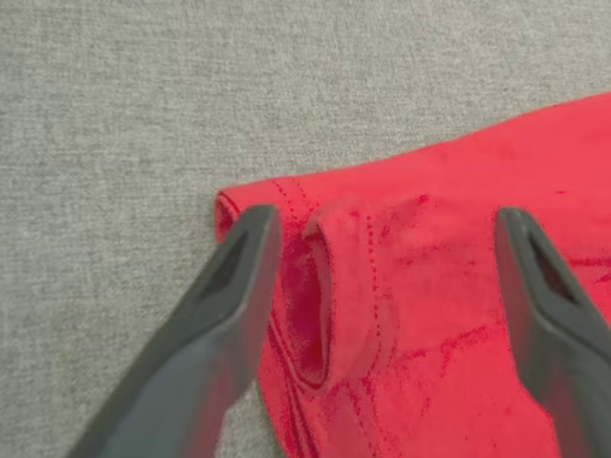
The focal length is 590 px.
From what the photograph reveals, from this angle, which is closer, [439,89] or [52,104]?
[52,104]

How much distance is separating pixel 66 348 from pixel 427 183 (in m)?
0.106

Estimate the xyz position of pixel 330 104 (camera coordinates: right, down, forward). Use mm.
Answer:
(8, -39, 183)

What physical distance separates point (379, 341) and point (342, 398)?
1.7 cm

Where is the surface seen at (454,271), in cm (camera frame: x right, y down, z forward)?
(4.3, 1.2, 16.6)

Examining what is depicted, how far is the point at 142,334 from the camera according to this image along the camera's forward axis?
0.148m

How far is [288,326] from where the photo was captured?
15.3cm

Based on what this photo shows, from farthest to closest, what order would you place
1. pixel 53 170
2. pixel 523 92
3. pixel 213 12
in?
pixel 523 92 → pixel 213 12 → pixel 53 170

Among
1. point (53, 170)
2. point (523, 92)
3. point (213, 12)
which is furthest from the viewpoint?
point (523, 92)

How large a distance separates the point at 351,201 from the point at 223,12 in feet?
0.246

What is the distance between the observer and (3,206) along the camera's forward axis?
146 millimetres

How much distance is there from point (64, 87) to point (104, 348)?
69 millimetres

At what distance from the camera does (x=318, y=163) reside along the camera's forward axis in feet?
0.576

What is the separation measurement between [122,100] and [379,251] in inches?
3.17

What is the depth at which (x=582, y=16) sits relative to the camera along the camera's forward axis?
24.2cm

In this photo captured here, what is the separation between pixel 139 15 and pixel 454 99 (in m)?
0.106

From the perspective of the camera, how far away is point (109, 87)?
163 mm

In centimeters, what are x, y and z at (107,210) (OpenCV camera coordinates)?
(-4.9, -0.5, 15.3)

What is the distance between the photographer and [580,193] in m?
0.183

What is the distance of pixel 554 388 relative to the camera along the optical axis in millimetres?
78

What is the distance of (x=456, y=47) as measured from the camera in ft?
0.688

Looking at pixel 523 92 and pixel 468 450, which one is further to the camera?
pixel 523 92

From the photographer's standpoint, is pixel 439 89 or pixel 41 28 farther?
pixel 439 89
